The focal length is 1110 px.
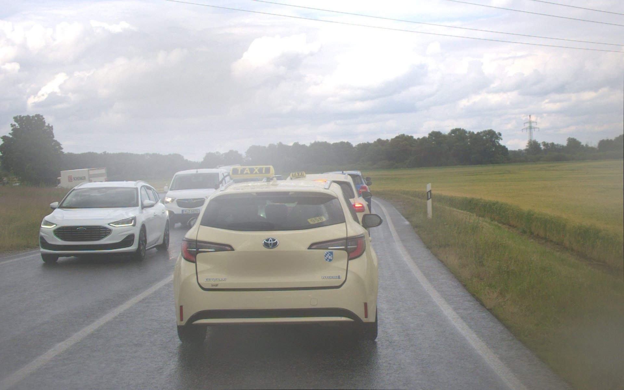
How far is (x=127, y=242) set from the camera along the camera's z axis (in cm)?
1992

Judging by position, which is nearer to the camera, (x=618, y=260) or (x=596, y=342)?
(x=596, y=342)

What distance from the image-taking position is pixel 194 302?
28.9ft

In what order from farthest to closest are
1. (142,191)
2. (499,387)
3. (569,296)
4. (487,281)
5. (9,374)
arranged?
(142,191), (487,281), (569,296), (9,374), (499,387)

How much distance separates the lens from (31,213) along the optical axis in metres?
37.5

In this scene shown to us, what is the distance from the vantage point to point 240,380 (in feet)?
28.4

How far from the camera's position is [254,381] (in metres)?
8.46

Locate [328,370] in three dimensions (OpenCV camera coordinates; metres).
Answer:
(0.15, 1.38, 8.62)

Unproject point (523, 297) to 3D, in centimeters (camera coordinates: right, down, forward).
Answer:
(251, 124, 1309)

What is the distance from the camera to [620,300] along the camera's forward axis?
559 inches

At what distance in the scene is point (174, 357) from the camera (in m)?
9.11

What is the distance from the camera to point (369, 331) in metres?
9.00

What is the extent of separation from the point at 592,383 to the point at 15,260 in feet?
47.9

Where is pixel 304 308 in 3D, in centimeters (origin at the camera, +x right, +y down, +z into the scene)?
(-4, 92, 872)

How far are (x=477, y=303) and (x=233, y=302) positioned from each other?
4.91m

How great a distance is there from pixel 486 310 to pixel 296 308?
4.19 metres

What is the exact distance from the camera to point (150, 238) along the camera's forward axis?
791 inches

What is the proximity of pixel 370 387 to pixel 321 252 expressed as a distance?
4.06 ft

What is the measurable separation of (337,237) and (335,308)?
57cm

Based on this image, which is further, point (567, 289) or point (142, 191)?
point (142, 191)

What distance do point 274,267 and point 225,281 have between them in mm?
408

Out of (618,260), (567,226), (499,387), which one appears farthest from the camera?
(567,226)

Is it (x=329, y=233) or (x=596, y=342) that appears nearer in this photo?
(x=329, y=233)
